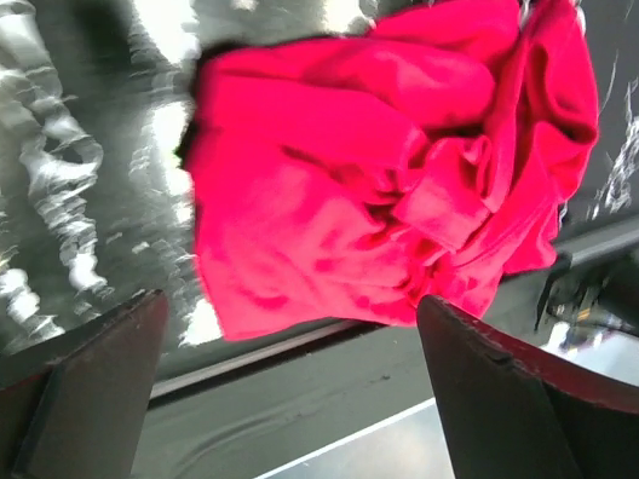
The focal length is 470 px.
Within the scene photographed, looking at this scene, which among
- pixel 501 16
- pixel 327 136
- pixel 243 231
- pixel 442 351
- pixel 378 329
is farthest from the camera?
pixel 378 329

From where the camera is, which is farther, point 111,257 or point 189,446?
point 189,446

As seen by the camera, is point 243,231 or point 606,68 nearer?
point 243,231

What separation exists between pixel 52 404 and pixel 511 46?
30.4cm

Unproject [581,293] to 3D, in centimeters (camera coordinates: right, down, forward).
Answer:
(26.8, 5.5, 49.2)

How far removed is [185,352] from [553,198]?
25.5cm

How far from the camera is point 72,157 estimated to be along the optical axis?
0.212 metres

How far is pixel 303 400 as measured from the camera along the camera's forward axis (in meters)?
0.378

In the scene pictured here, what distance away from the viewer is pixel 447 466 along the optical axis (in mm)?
572

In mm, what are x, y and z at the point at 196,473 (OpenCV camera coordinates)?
(-95, 181, 358)

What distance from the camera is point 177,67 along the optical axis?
21.5 cm

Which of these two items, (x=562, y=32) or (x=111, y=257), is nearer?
(x=111, y=257)

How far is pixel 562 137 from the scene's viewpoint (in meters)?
0.307

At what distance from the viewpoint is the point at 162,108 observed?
0.221m

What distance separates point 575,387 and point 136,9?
8.19 inches

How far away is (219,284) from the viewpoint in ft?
0.900

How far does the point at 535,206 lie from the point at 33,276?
285 mm

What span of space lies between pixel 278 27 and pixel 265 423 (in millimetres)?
287

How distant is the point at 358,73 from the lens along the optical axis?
0.239 metres

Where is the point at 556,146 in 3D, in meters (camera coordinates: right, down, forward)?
(0.153, -0.060, 0.311)

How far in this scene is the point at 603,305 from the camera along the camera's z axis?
1.635 feet

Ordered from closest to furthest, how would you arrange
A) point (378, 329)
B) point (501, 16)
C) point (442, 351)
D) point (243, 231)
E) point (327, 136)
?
point (442, 351) → point (327, 136) → point (243, 231) → point (501, 16) → point (378, 329)

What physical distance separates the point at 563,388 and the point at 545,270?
0.415 m
